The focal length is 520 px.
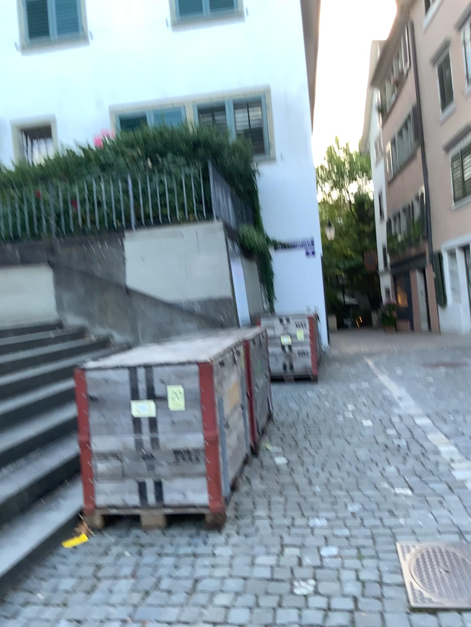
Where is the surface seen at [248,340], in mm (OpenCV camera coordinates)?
(105, 267, 4113)

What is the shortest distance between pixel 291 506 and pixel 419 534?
28.3 inches

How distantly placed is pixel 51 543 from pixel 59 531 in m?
0.12

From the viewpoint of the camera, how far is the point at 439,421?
4453 millimetres

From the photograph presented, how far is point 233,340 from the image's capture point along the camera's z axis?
147 inches

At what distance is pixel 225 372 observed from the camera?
3494 mm

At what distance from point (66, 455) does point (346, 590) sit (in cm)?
217

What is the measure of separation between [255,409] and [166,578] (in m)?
2.01

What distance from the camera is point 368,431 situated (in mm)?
4332

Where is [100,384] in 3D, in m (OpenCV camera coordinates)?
(-0.76, 0.44, 2.96)

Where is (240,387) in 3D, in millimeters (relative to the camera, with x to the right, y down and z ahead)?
(44, 590, 3818)

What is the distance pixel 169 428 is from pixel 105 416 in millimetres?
385

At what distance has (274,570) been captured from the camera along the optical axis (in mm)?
2367

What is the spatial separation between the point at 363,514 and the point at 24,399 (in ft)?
9.38

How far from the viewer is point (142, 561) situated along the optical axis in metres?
2.53

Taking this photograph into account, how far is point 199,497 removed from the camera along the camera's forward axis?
2879 mm

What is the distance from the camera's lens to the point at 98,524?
9.68ft

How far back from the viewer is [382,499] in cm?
301
